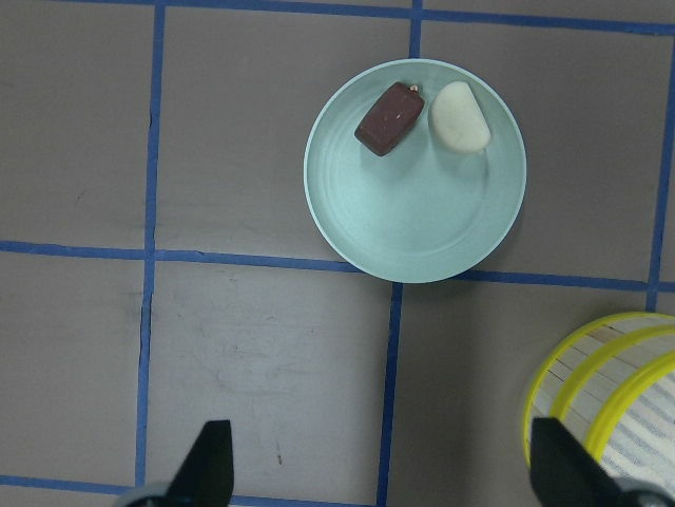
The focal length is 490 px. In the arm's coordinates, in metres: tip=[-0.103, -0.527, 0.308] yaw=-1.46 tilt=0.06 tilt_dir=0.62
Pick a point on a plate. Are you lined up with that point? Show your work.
Plate: pixel (416, 213)
Spot straight below the gripper: (363, 298)
Error right in the picture ≈ 0.050 m
Error up in the picture ≈ 0.081 m
Picture right, in the arm's axes = (cos(yaw), sin(yaw)) = (cos(-1.46), sin(-1.46)) = (0.111, -0.994)
Picture up, in the arm's axes = (-sin(yaw), cos(yaw)) = (0.994, 0.111)
Move = error right · picture right + error up · picture up = 0.050 · (0.111, -0.994) + 0.081 · (0.994, 0.111) = (0.086, -0.041) m
Goal = tip + move = (-0.103, -0.527) + (0.086, -0.041) = (-0.017, -0.568) m
Length of the move = √(0.086² + (-0.041)²) = 0.095 m
Lined up (within 0.02 m)? 0.095 ≥ 0.02, so no
